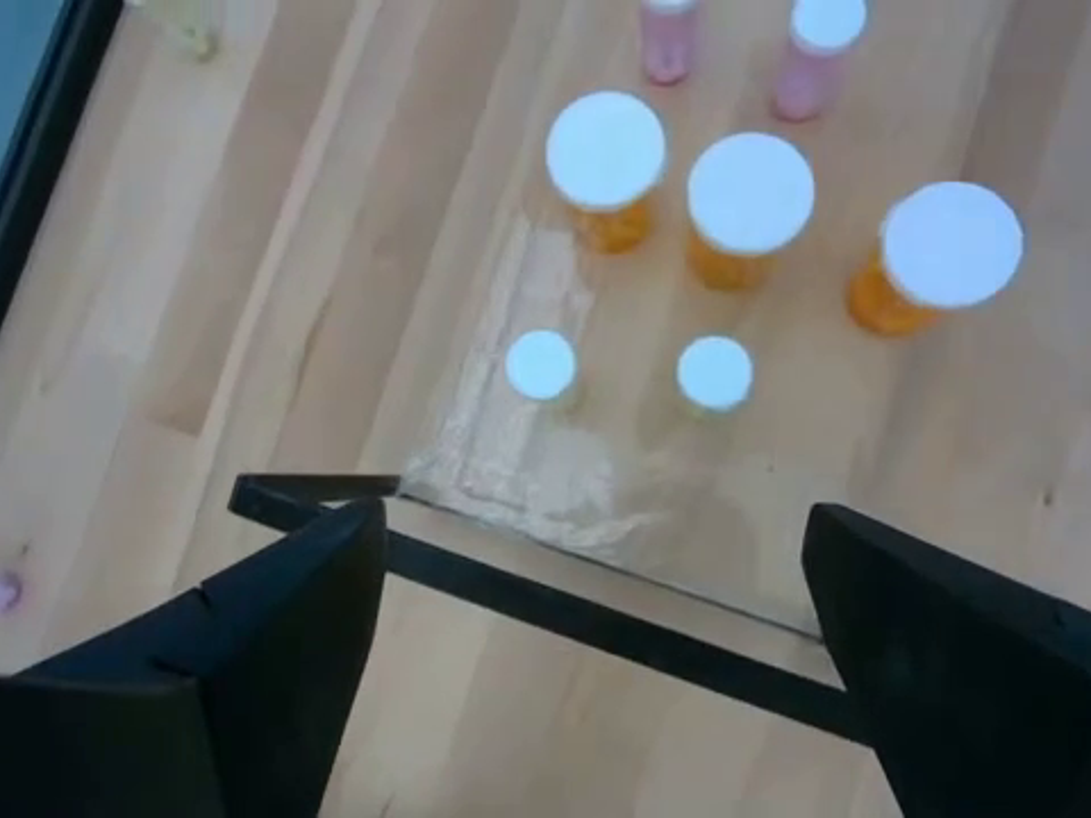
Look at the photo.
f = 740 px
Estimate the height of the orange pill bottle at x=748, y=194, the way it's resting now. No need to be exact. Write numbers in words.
Eleven centimetres
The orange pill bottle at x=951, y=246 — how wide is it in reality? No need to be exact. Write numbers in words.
Four centimetres
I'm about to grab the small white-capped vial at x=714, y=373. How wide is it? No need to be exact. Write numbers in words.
Three centimetres
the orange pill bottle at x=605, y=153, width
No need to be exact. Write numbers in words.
Four centimetres
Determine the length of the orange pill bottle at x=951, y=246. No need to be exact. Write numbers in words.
Seven centimetres
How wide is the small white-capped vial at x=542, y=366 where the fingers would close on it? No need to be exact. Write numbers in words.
Three centimetres
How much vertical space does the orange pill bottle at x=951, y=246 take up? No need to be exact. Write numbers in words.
Eleven centimetres
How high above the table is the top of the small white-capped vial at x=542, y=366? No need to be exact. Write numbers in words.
Ten centimetres
